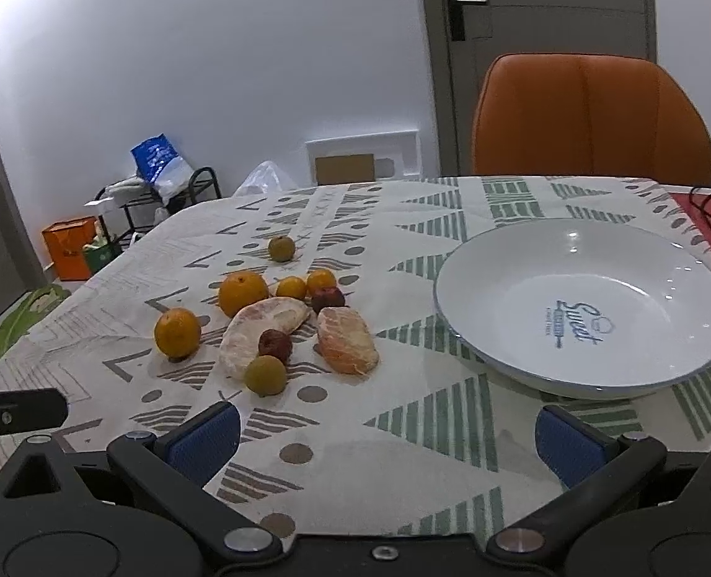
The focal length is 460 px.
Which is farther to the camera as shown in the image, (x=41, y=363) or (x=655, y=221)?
(x=655, y=221)

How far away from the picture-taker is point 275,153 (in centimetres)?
187.7

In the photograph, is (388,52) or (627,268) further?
(388,52)

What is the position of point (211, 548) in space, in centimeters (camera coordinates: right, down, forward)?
(-2.0, 3.6, 5.4)

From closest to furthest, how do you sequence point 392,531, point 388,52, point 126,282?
point 392,531 < point 126,282 < point 388,52

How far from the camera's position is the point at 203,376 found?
1.040 feet

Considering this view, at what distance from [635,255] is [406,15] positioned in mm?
1528

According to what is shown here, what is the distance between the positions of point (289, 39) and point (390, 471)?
178.2 cm

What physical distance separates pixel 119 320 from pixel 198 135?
1732mm

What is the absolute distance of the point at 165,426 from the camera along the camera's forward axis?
0.900 ft

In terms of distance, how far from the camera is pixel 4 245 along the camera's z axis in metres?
2.172

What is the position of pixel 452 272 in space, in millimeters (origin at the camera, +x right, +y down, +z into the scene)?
(68, -11, 320)

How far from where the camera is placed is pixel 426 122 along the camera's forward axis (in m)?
1.684

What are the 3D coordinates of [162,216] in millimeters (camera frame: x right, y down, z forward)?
(-862, -319, 1925)

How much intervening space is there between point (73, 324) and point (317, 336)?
28.5 centimetres

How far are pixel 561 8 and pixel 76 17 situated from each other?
85.79 inches

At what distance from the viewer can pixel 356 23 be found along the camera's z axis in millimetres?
1538

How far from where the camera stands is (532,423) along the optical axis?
233 millimetres

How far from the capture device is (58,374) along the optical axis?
34.0 cm

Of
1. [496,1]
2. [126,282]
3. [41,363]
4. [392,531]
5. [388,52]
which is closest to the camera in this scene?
[392,531]

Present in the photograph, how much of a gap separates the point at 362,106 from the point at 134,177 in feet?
3.609

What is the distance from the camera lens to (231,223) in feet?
1.896

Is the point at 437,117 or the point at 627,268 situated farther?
the point at 437,117
